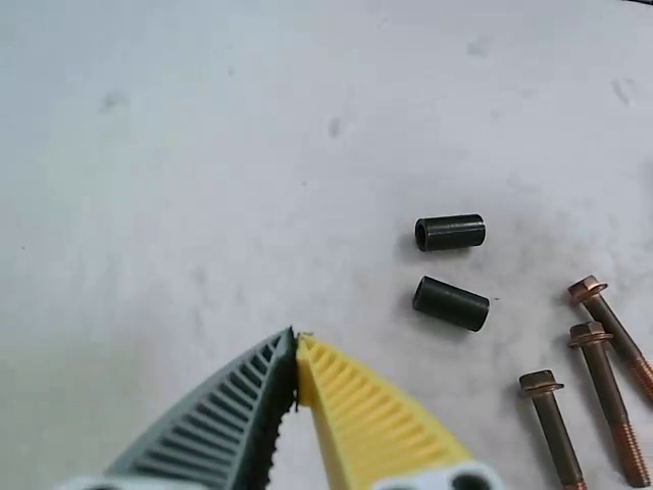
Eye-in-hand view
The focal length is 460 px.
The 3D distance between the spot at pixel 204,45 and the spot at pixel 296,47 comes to seven centimetres.
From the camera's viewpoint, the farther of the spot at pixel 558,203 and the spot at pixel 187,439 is the spot at pixel 558,203.
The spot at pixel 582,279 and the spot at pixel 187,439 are twenty-four centimetres apart.
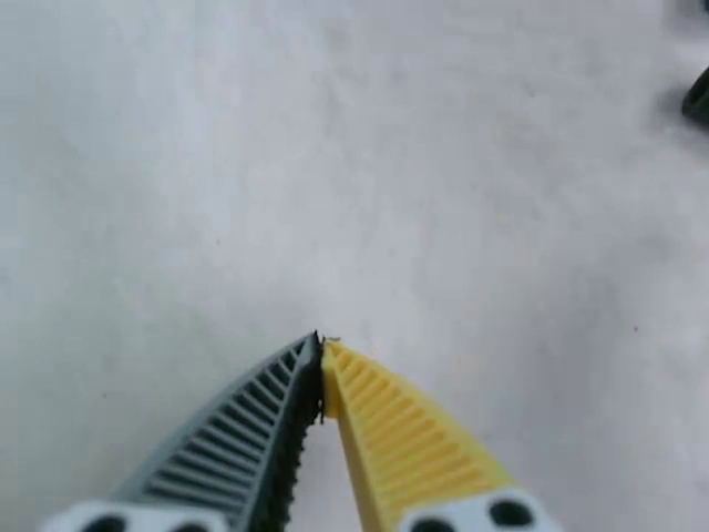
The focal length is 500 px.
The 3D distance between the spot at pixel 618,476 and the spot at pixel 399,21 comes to fifteen centimetres.
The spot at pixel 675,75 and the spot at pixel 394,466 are fifteen centimetres apart.
